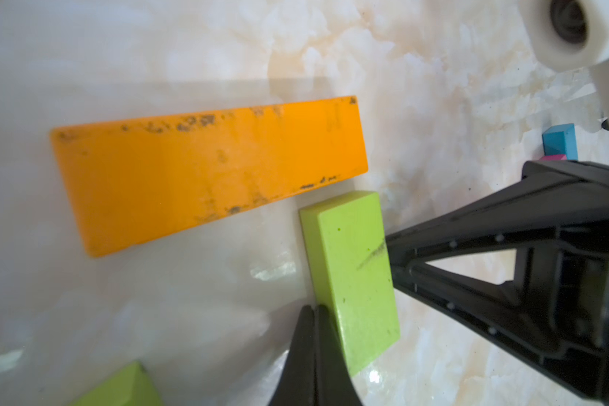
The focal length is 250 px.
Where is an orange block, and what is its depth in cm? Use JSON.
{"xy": [210, 171], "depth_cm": 6.7}
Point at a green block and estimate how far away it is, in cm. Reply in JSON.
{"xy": [350, 270], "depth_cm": 8.8}
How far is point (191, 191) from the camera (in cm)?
6.5
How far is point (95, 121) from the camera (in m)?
0.066
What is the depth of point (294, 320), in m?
0.095
